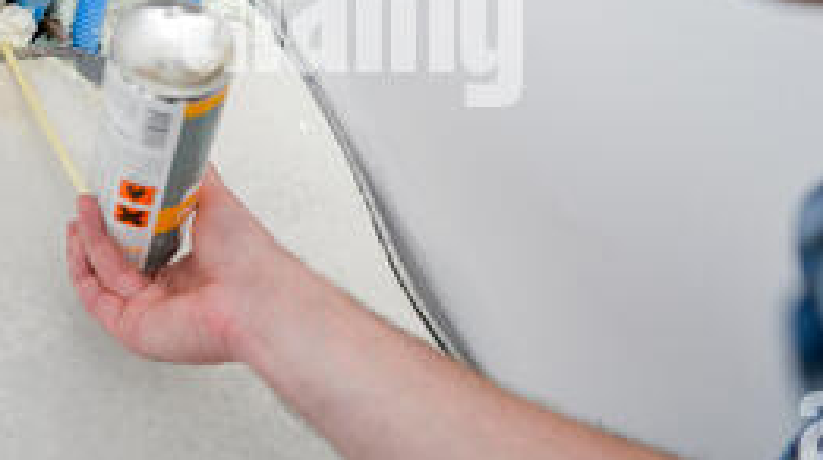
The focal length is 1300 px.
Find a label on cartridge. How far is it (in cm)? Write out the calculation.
Location: (149, 165)
Edges: (146, 272), (152, 96)
Apparent size = sqrt((152 - 146)^2 + (272 - 96)^2) = 176 px
Physical size: about 10.7 cm
Depth = focal length * physical size / apparent size = 1300 * 10.7 / 176 = 79.0 cm
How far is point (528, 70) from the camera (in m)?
1.000
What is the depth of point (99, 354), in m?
0.957
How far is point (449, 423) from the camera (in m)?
0.806
